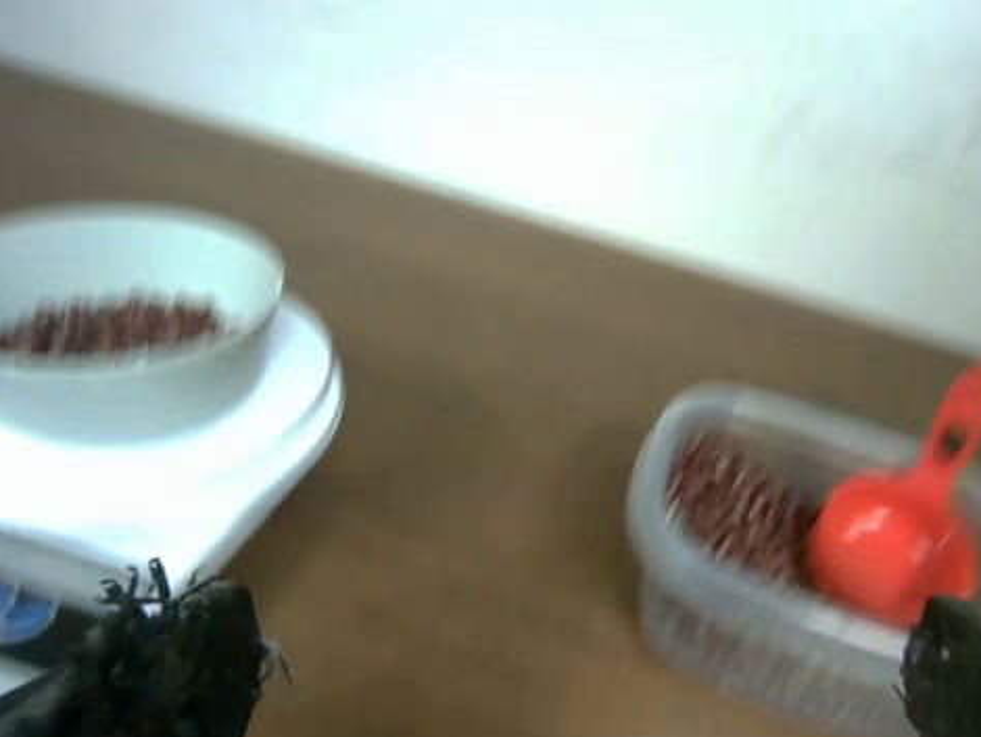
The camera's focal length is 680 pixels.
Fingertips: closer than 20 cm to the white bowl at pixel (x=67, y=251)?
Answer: Nope
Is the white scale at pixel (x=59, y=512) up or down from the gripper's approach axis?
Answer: To aim directly at the white scale at pixel (x=59, y=512), the end effector must shift, in its own frame, down.
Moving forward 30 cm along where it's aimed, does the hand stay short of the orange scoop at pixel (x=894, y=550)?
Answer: Nope
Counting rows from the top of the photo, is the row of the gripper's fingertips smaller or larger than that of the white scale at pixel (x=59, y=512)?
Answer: The row number is larger for the gripper's fingertips.
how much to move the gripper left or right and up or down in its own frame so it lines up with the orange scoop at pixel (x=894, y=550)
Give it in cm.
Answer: Go 12.0 cm to the right and 10.6 cm down.
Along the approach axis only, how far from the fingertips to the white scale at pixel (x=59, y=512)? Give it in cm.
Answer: Estimated 12.4 cm.
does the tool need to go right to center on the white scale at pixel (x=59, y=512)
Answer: Nope
